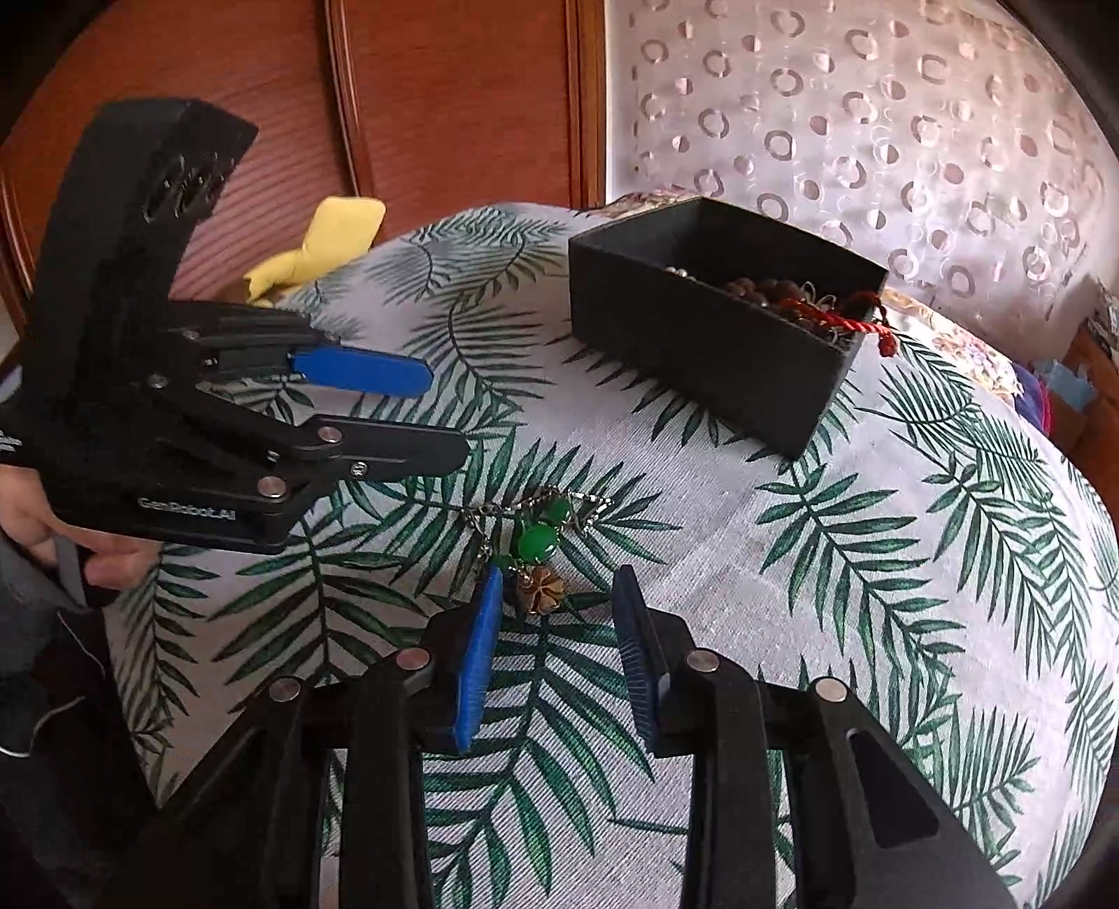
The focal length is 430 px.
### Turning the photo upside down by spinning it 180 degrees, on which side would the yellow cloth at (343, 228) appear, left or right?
right

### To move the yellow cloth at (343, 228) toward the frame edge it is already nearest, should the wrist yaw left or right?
right

